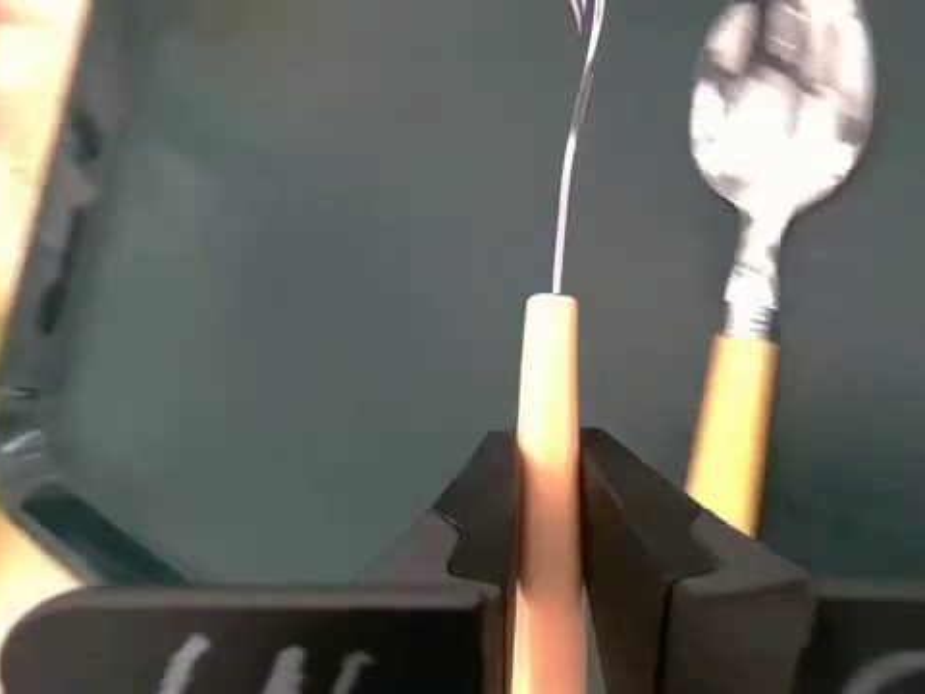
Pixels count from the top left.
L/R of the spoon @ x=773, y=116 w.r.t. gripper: right
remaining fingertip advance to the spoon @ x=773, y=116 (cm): 7.2
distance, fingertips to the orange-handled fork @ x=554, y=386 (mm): 17
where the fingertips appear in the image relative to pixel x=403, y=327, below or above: below
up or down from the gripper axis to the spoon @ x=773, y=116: up
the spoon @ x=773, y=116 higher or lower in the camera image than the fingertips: higher
